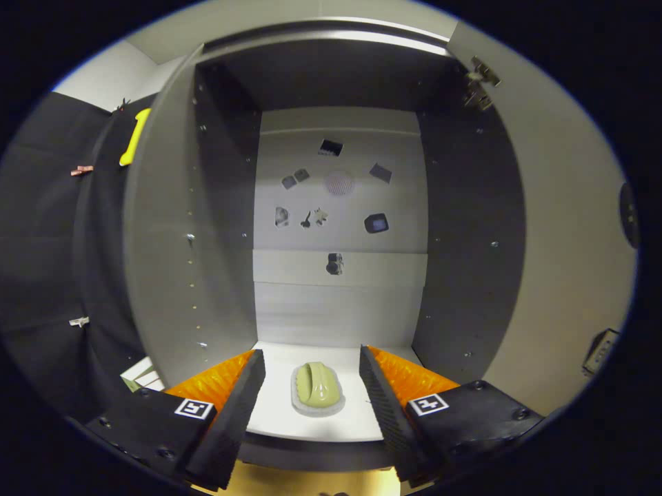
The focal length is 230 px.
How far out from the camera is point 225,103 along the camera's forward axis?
26.8 centimetres

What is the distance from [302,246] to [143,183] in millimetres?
329

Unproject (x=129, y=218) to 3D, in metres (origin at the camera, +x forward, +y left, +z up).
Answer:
(0.138, 0.175, 0.033)

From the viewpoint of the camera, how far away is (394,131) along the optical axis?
429 millimetres

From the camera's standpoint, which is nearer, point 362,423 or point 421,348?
point 362,423

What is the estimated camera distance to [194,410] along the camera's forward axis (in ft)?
0.177

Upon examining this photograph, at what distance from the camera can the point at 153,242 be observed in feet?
0.563

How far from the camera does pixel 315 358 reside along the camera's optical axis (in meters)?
0.376

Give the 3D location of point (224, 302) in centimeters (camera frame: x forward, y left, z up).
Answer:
(32.0, 16.8, -9.8)

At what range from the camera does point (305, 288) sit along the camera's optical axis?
1.449 feet

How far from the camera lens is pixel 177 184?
0.664ft

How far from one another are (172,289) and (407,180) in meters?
0.458

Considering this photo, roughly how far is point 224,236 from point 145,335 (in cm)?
21.4

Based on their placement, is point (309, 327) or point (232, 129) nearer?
point (232, 129)

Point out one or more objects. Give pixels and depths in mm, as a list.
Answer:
- tall grey cabinet [341,227]: 446 mm
- white shelf [314,420]: 199 mm

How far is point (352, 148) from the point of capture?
43.8 cm

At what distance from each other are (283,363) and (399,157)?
521 millimetres

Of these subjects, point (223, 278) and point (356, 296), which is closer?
point (223, 278)
